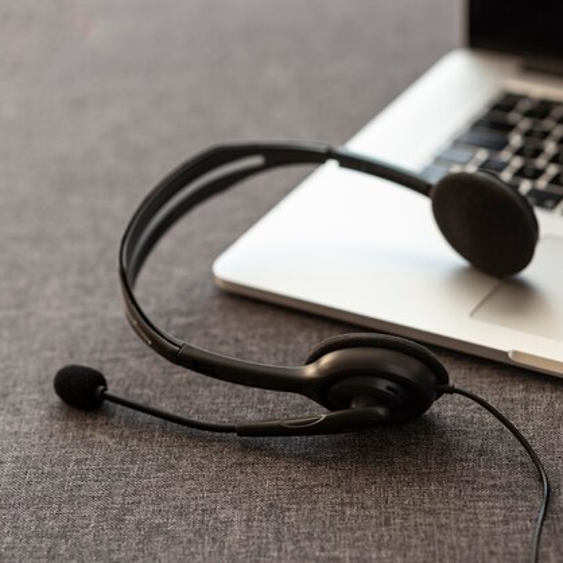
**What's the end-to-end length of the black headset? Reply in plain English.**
205 mm end to end.

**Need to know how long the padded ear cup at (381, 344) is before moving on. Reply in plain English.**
That's around 49 mm.

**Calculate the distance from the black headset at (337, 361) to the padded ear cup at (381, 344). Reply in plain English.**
roughly 20 mm

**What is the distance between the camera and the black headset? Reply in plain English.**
Estimated at 715 mm.

